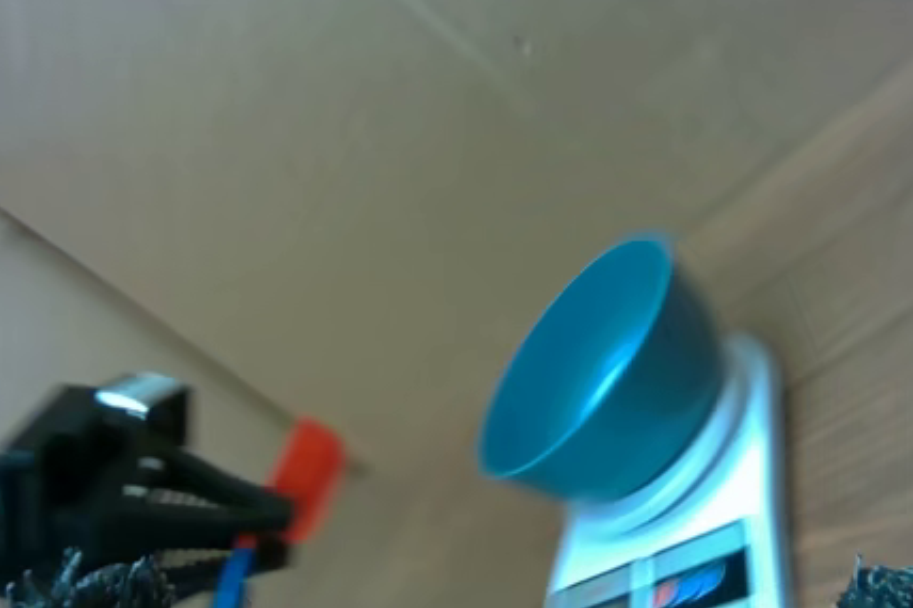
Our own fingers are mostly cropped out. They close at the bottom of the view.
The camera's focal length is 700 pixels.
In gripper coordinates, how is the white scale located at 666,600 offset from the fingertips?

Right: 76 millimeters, down: 179 millimeters and forward: 184 millimeters

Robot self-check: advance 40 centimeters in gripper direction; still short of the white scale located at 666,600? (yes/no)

No

